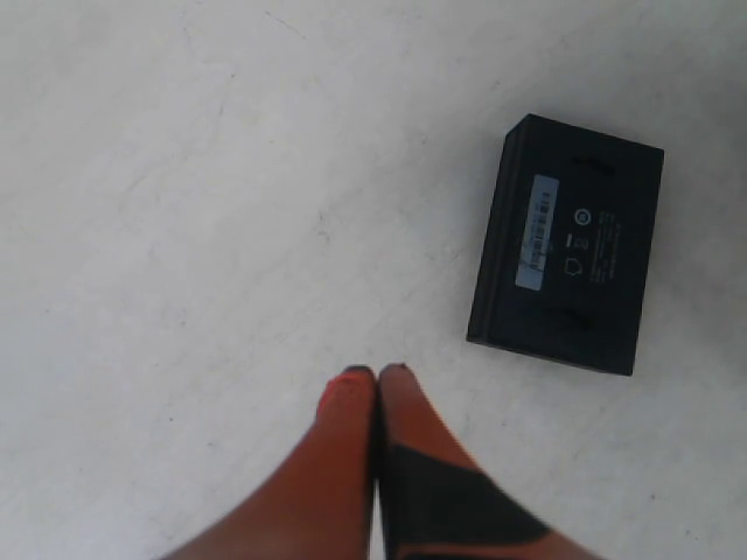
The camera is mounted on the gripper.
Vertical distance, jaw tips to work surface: 3.4 in
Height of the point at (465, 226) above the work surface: 0.0 in
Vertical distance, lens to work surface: 8.2 in
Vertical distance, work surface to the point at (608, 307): 0.9 in
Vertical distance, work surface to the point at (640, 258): 0.9 in
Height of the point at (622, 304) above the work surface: 0.9 in
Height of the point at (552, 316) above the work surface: 0.9 in
